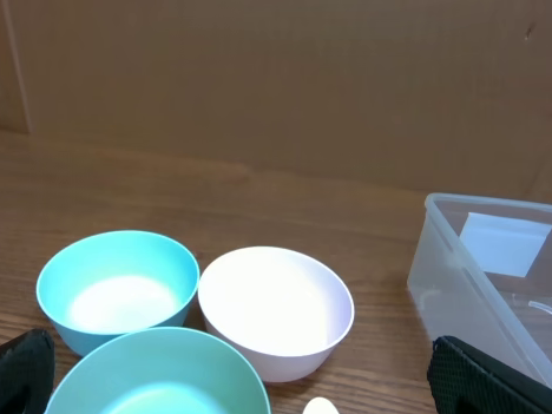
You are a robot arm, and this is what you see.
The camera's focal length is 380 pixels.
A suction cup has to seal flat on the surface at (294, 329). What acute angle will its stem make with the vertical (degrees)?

approx. 9 degrees

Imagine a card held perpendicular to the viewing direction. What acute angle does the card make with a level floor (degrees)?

approx. 61 degrees

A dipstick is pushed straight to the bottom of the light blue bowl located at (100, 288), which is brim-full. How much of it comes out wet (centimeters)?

approx. 4.6 cm

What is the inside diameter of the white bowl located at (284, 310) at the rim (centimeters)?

approx. 11.5 cm

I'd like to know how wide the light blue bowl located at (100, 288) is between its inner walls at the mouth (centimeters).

approx. 11.7 cm

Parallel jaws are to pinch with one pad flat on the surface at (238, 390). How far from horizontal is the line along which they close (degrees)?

approx. 19 degrees

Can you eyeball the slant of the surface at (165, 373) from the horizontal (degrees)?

approx. 66 degrees

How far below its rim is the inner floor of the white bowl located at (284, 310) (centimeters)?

approx. 4.6 cm

